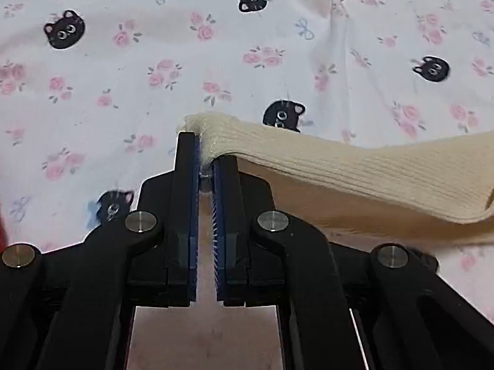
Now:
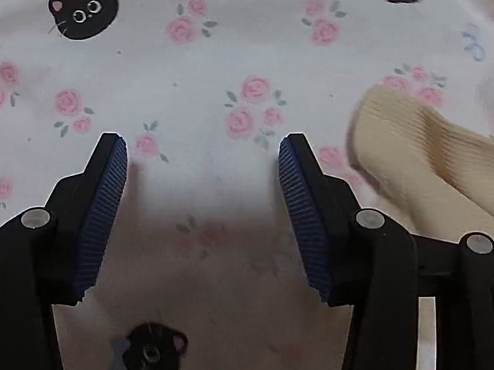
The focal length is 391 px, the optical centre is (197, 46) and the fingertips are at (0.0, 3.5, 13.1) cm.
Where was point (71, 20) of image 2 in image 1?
[57, 38]
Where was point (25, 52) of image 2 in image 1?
[28, 58]
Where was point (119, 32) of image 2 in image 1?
[86, 42]
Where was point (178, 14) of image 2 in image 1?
[119, 30]
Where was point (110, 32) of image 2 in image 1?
[80, 43]
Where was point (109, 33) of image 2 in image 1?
[80, 43]
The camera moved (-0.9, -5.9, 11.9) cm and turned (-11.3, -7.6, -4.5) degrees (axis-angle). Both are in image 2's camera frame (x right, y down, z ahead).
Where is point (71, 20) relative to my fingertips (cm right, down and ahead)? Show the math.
Match in image 1: (57, 38)
Lens distortion: small
Corrected for the turn = (57, 38) rotated by (11.3, 7.6, 4.5) degrees = (115, -48)
Disparity in y = -48 − 20 = -68 px
Pixels from centre = -48 − 46 = -94 px
Depth = (focal length × move down − pixels from centre × move ahead) / disparity = (391 × (-5.9) − (-94) × 11.9) / (-68) = (-2306.9 − (-1118.6)) / (-68) = -1188.3 / (-68) = 17.5 cm
Right of the camera ≈ -5.9 cm
Down from the camera ≈ -1.2 cm
From the fingertips = (right, down, depth) − fingertips = (-5.9, -1.2, 17.5) − (0.0, 3.5, 13.1) = (-5.9, -4.7, 4.4) cm
Between the fingers? no
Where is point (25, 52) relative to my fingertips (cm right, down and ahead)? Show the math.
Match in image 1: (28, 58)
Lens distortion: noticeable, but triangulation still works here
Corrected for the turn = (28, 58) rotated by (11.3, 7.6, 4.5) degrees = (87, -30)
Disparity in y = -30 − 52 = -82 px
Pixels from centre = -30 − 46 = -76 px
Depth = (focal length × move down − pixels from centre × move ahead) / disparity = (391 × (-5.9) − (-76) × 11.9) / (-82) = (-2306.9 − (-904.4)) / (-82) = -1402.5 / (-82) = 17.1 cm
Right of the camera ≈ -8.2 cm
Down from the camera ≈ 0.3 cm
From the fingertips = (right, down, depth) − fingertips = (-8.2, 0.3, 17.1) − (0.0, 3.5, 13.1) = (-8.2, -3.2, 4.0) cm
Between the fingers? no
